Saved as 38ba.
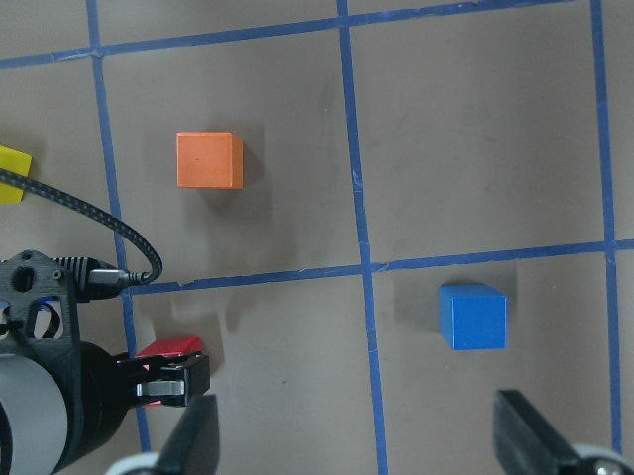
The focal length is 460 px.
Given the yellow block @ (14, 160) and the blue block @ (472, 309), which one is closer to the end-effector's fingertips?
The blue block.
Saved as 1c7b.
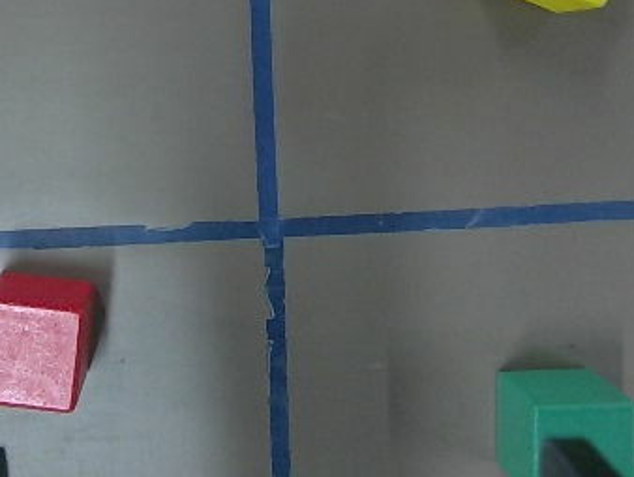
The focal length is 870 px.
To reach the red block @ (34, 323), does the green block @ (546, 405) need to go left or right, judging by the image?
Left.
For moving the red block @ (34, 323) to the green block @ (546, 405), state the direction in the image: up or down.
Down.
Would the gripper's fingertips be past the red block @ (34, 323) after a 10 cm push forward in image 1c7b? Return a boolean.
False
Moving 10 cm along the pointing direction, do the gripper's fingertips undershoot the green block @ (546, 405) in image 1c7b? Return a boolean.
True
